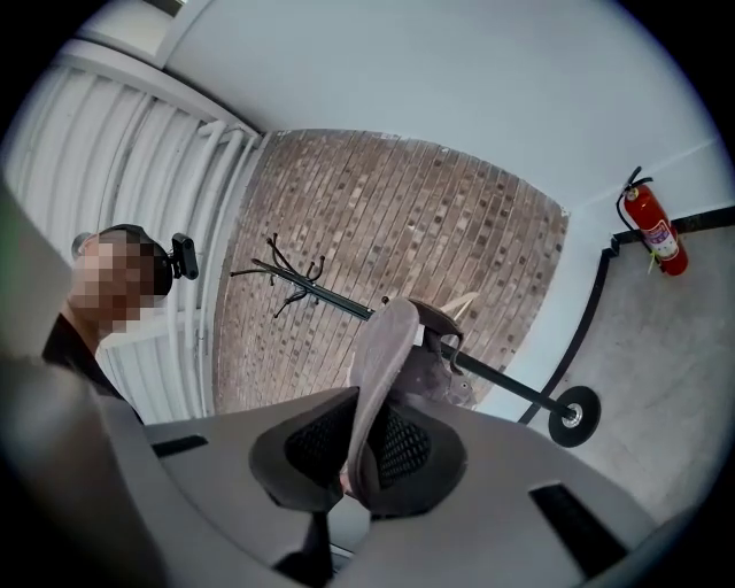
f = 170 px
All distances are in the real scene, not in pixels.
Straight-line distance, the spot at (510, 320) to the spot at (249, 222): 76.2 inches.
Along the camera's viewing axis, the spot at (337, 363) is 41.6 inches out.
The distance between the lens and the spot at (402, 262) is 35.5 inches.
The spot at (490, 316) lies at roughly 30.8 inches from the camera.
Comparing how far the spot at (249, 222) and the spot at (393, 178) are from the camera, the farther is the spot at (249, 222).
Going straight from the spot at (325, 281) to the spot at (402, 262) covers 18.6 inches.
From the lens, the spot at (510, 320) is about 29.6 inches away.
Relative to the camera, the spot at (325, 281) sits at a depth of 40.9 inches.
